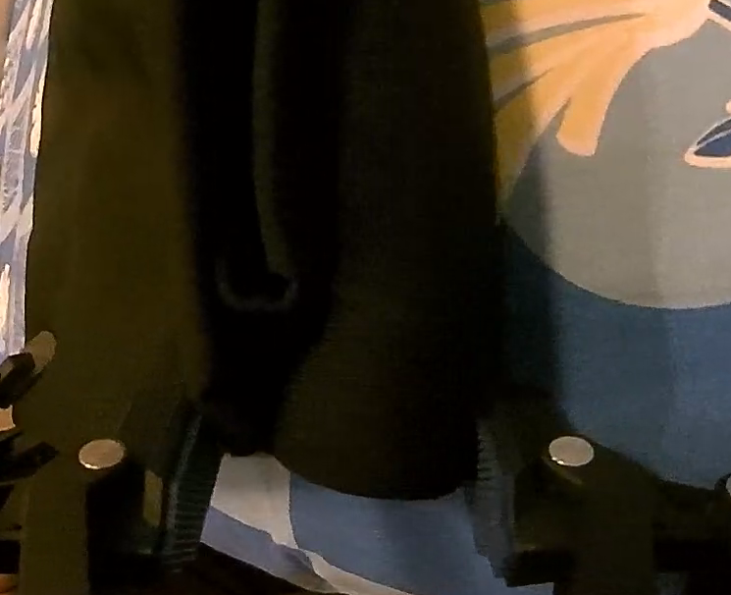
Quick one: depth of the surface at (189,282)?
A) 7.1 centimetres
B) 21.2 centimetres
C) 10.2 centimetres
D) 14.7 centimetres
C
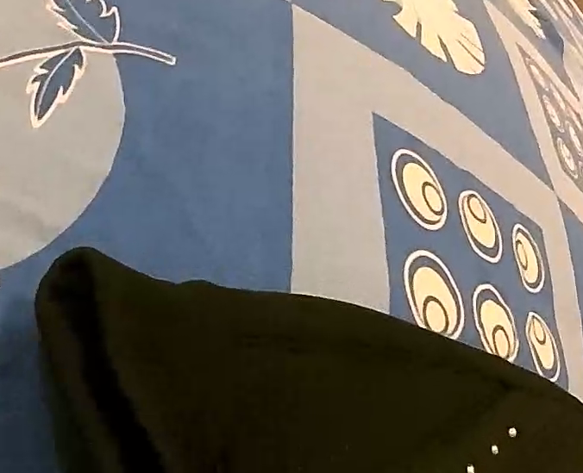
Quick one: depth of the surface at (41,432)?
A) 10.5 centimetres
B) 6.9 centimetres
A
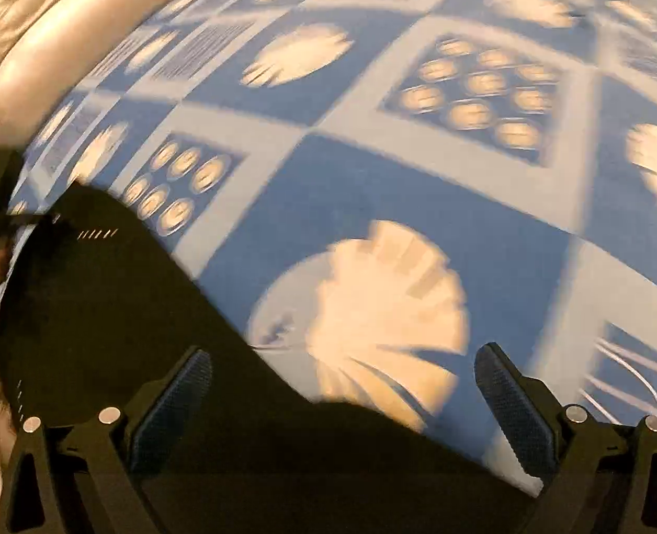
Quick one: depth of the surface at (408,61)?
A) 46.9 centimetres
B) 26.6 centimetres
B
